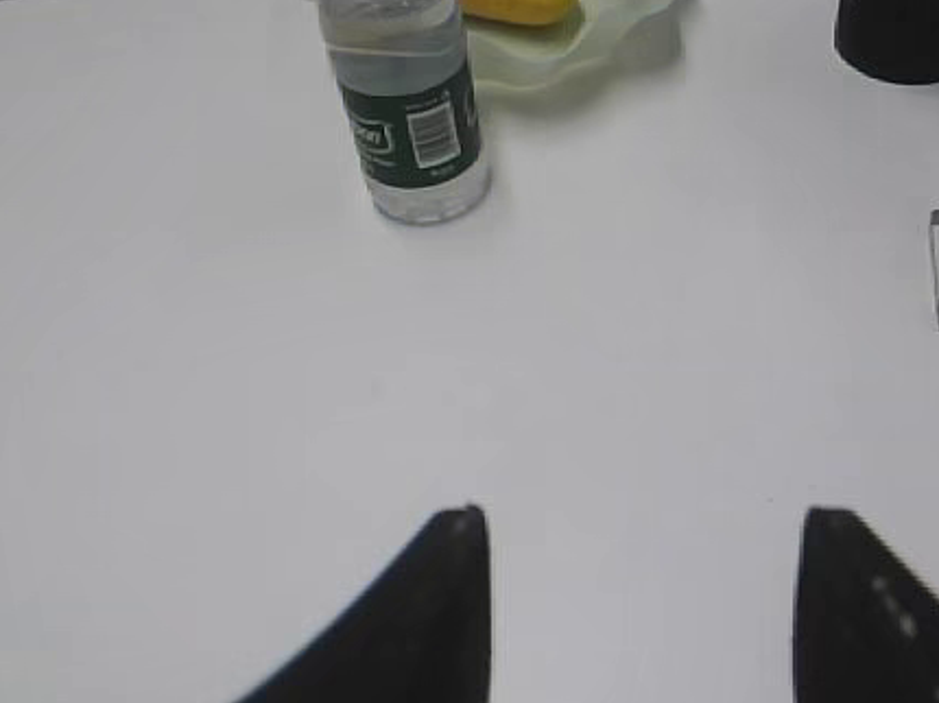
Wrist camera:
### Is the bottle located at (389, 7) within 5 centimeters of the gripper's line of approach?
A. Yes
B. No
B. No

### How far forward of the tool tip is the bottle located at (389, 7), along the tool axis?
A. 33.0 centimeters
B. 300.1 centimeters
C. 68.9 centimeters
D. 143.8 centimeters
A. 33.0 centimeters

